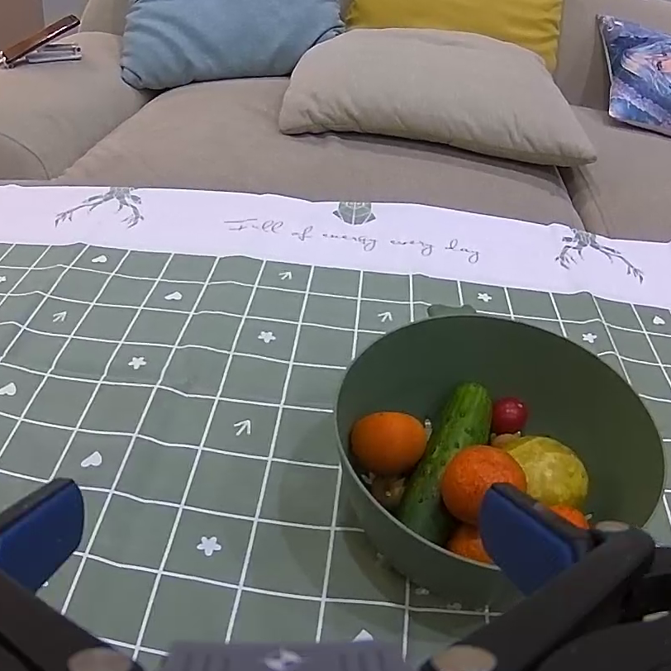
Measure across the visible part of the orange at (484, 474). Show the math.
Real size: about 4.3 cm
Opposite edges: (444, 503), (510, 456)
Size in the image = sqrt((510 - 444)^2 + (503 - 456)^2) = 81 px
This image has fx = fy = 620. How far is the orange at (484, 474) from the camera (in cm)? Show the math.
Distance from the camera = focal length * real size / size in the image = 620 * 4.3 / 81 = 32.9 cm
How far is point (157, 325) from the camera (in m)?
0.52
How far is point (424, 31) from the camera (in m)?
1.02
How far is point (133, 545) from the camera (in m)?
0.35
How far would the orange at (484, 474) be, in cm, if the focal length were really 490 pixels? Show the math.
Distance from the camera = focal length * real size / size in the image = 490 * 4.3 / 81 = 26.0 cm
